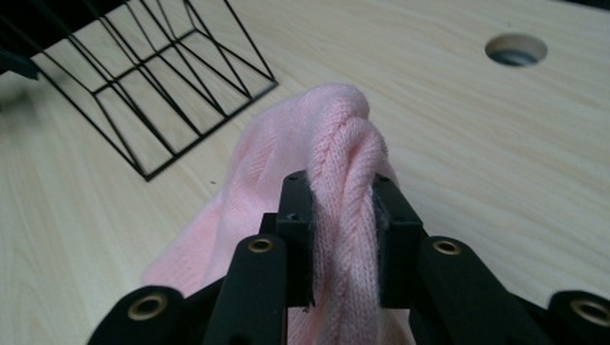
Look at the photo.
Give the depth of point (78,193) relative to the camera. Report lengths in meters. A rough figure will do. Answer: approx. 0.30 m
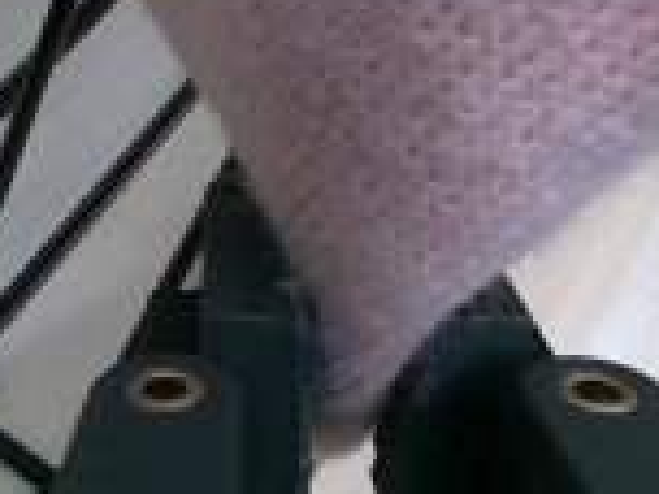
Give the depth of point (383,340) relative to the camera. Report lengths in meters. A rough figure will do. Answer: approx. 0.08 m
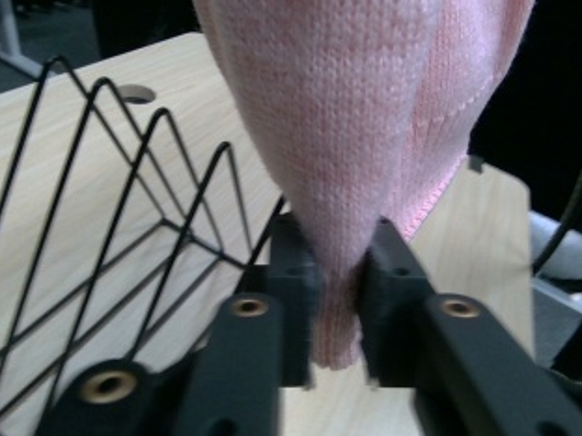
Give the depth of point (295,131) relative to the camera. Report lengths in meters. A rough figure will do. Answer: approx. 0.07 m
